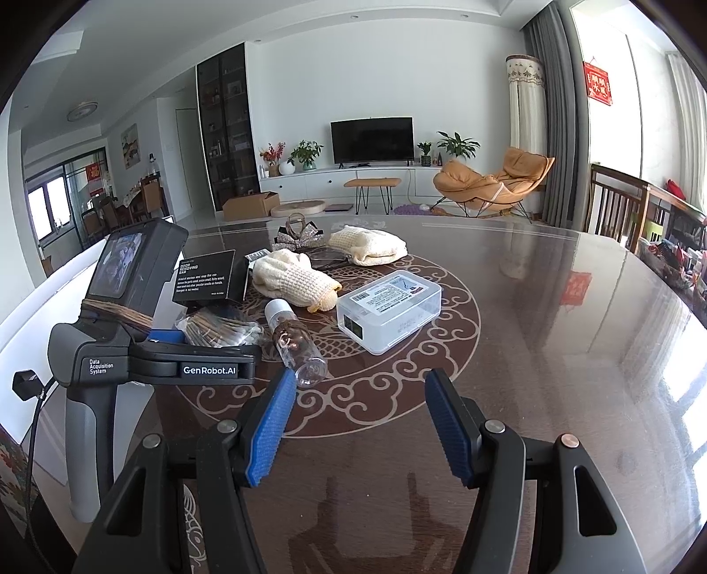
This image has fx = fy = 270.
Question: How far does the point at (x=389, y=121) lie from the point of view of this shot? In inches, please.
Answer: 93.1

Question: How far does the point at (x=464, y=496) lie from the point of view of this shot? In inches, please.
Answer: 4.9

Question: How far does the point at (x=486, y=264) lie from the point of view of this shot? In inches, please.
Answer: 14.5

Question: How far does the point at (x=140, y=228) lie from the point of view of this shot? In inches, please.
Answer: 5.6

Question: How far does the point at (x=494, y=441) lie from the point of view of this shot? In inches, please.
Answer: 2.6

